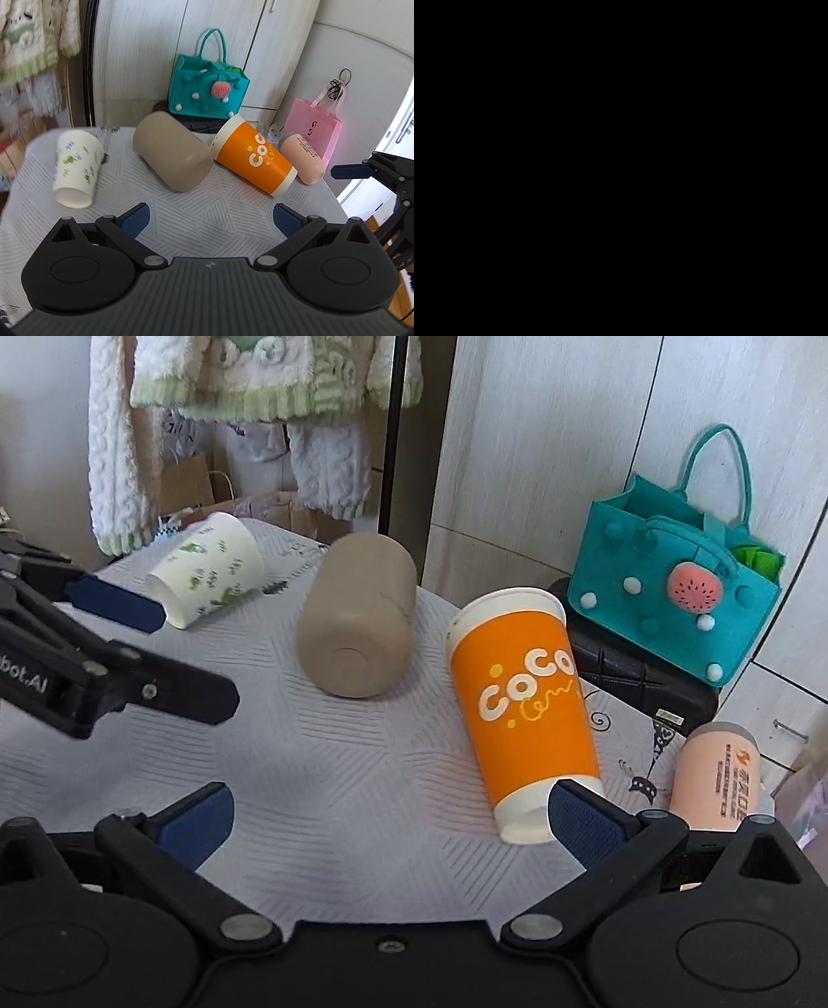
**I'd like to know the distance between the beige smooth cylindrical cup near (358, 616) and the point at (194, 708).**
143 mm

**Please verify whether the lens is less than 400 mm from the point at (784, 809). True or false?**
false

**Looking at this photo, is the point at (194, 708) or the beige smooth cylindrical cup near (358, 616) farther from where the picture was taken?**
the beige smooth cylindrical cup near (358, 616)

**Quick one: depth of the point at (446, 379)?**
889 mm

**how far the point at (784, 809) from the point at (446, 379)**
1150 mm

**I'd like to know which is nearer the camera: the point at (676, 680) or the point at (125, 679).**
the point at (125, 679)

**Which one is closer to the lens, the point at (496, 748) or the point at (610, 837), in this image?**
the point at (610, 837)

